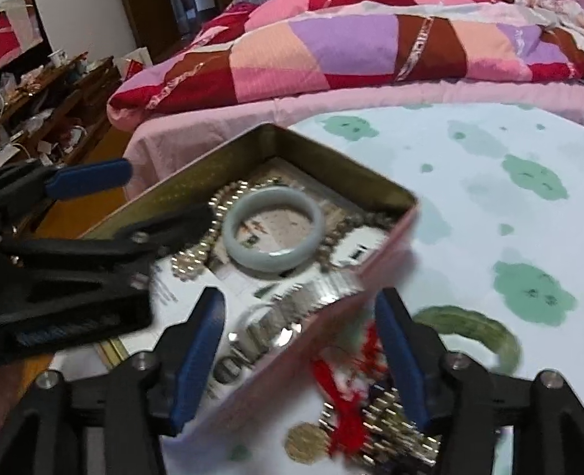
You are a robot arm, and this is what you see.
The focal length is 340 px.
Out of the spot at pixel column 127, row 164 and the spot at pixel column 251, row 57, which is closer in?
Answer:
The spot at pixel column 127, row 164 is closer.
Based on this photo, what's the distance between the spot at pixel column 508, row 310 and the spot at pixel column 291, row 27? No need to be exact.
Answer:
I get 787 mm.
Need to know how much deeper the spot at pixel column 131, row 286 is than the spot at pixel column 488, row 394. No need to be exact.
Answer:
About 33 mm.
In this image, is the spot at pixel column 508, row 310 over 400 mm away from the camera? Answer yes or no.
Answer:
no
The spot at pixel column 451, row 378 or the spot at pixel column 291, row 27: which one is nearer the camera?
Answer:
The spot at pixel column 451, row 378 is in front.
